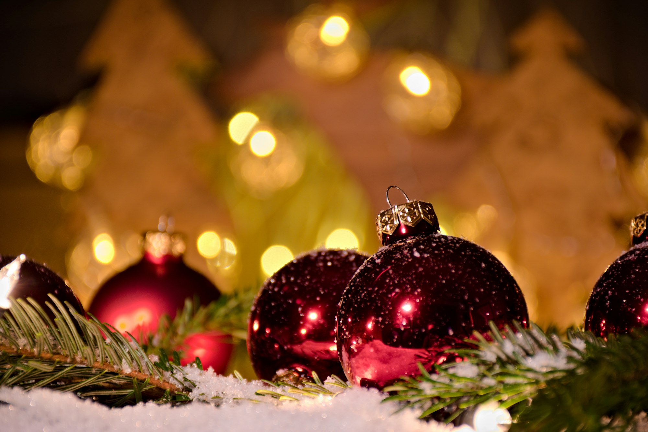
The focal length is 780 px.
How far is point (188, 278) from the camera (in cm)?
32.4
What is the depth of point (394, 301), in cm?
21.9
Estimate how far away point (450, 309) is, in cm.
21.6
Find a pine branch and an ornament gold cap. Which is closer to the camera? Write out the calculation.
Pine branch: pixel (201, 321), depth ≈ 30.4 cm
Ornament gold cap: pixel (405, 219), depth ≈ 23.9 cm
Compare the depths: 23.9 < 30.4
Answer: ornament gold cap
